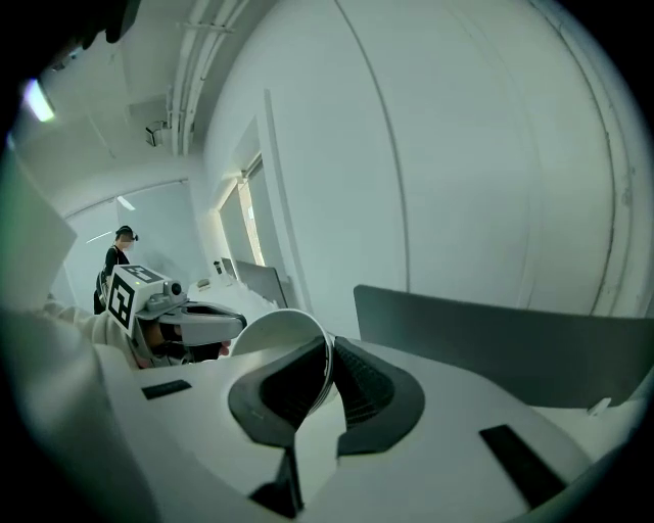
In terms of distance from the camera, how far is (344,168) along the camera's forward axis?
1.295 ft

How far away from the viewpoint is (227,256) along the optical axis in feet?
7.056

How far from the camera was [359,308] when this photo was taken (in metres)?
0.365

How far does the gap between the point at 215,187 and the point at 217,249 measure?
1039 millimetres

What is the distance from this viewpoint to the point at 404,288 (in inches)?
15.50

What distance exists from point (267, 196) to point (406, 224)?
998 millimetres

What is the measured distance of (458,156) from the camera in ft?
0.728

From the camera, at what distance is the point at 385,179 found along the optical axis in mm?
338

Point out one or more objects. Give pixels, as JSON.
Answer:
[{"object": "white paper cup", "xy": [274, 332]}]

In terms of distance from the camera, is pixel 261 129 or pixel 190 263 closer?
pixel 261 129

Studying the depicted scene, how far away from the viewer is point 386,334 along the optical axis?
332 mm

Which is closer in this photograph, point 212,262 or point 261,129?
point 261,129

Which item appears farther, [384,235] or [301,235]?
[301,235]

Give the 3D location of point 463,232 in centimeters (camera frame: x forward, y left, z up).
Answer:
(26.7, -27.6, 7.0)

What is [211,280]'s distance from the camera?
1639 mm

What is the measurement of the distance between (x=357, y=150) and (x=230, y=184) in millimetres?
1540

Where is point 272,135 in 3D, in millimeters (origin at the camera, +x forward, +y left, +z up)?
(521, 258, 556)

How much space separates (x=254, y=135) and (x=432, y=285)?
1.129 metres
